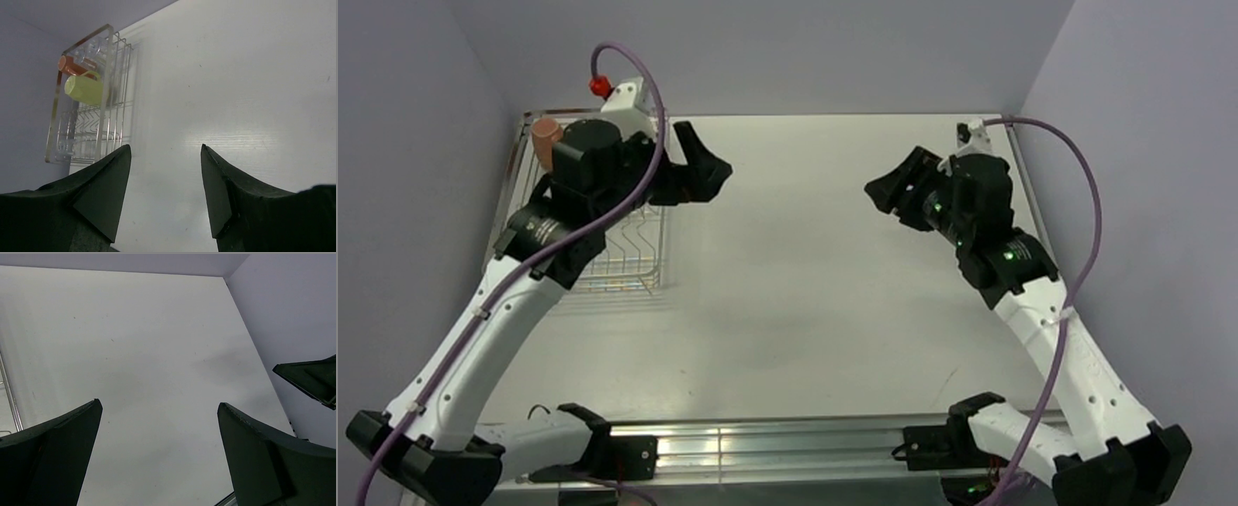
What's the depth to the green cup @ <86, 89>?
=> Estimated at 606 mm.
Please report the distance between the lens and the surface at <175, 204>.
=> Depth: 466 mm.
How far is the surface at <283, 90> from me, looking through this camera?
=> Roughly 366 mm.
